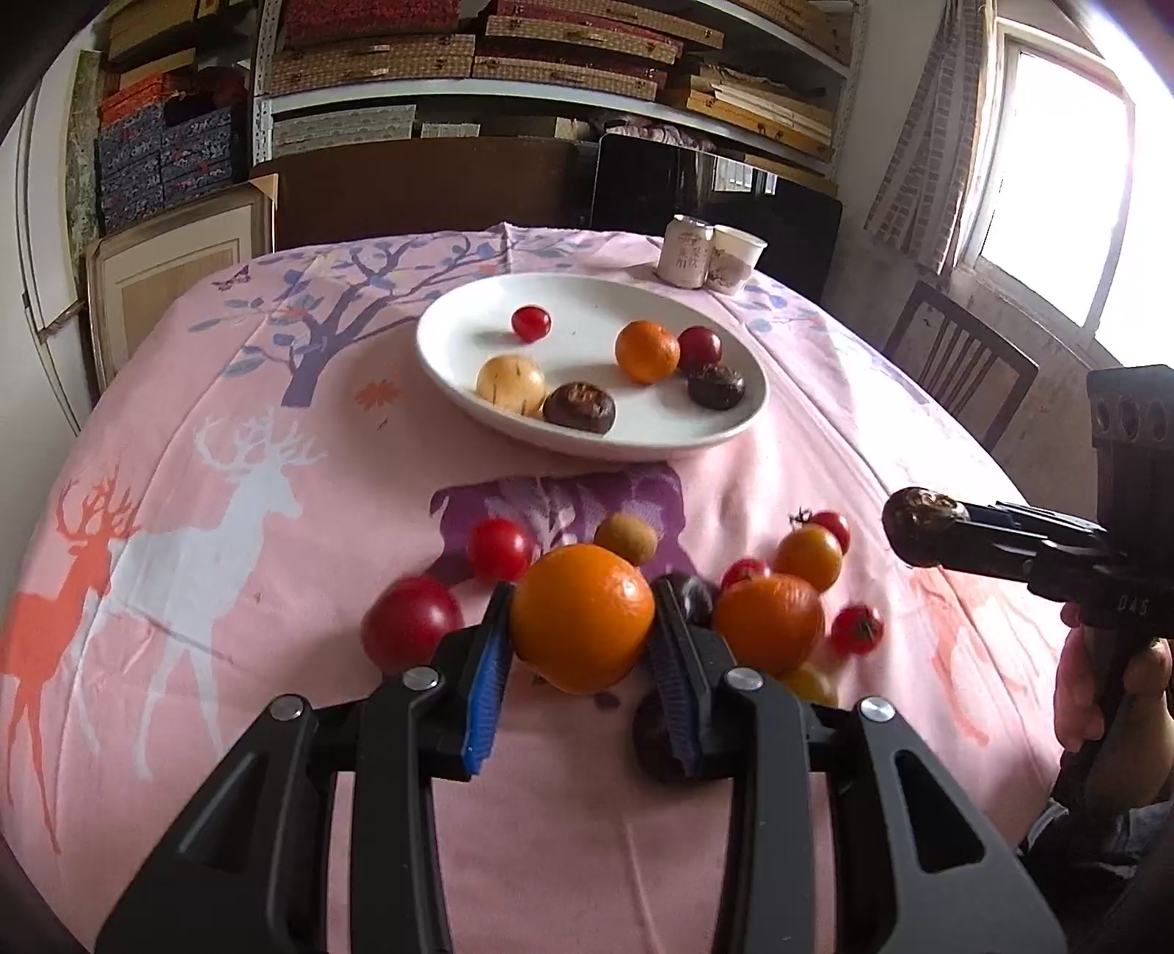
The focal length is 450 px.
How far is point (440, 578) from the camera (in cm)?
19.2
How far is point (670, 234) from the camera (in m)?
0.50
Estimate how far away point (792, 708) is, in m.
0.06
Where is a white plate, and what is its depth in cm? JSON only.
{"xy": [462, 329], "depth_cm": 32.4}
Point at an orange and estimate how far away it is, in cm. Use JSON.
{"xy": [580, 610], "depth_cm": 10.2}
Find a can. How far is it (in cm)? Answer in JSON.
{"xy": [682, 266], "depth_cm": 51.2}
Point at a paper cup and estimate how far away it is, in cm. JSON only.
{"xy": [735, 249], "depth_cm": 49.7}
